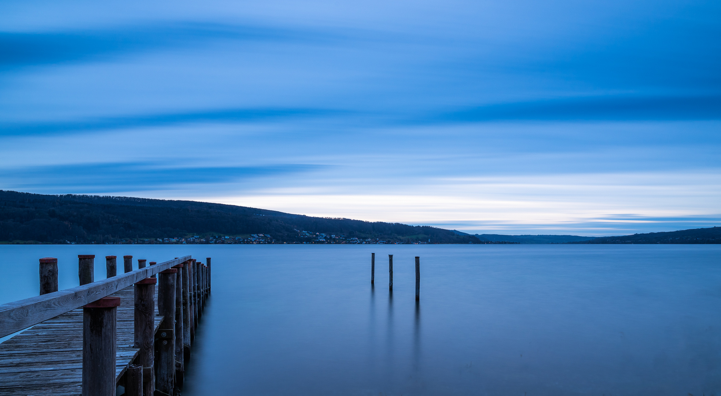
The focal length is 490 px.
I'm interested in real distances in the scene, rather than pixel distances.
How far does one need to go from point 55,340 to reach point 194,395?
4525 mm

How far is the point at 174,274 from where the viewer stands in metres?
7.87

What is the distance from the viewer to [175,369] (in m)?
8.70

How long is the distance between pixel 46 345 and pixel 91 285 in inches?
135

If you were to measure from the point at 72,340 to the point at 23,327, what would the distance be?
426 cm

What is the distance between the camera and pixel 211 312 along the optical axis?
2073cm

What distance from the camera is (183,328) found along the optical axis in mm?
11648

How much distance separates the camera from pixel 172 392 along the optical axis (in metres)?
8.45

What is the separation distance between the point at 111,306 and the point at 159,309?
498 centimetres

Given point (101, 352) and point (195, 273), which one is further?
point (195, 273)

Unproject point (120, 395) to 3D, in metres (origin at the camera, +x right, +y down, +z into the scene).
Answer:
(-3.17, 2.62, 6.43)

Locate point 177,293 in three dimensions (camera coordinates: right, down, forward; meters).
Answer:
(-3.68, 1.91, 9.75)

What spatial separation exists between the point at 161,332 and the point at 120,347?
2185mm

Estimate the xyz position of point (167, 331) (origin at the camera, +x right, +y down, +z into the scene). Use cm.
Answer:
(-314, 217, 792)

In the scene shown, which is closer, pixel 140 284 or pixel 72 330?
pixel 140 284

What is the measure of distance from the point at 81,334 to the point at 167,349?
204 centimetres

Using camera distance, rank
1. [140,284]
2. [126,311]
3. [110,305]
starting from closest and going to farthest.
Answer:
[110,305] < [140,284] < [126,311]

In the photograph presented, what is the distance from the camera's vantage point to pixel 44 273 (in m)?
6.73

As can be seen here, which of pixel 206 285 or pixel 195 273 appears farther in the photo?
pixel 206 285

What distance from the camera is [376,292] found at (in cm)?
2738

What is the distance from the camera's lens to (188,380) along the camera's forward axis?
10836 millimetres

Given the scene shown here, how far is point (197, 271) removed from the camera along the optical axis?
761 inches

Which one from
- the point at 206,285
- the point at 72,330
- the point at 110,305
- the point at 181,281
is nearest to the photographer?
the point at 110,305
